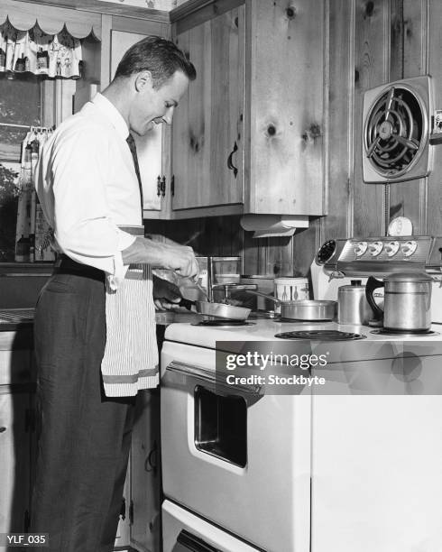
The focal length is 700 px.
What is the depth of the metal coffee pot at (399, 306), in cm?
188.4
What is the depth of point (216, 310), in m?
2.164
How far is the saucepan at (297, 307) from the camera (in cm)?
219.7
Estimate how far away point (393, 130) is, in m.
2.254
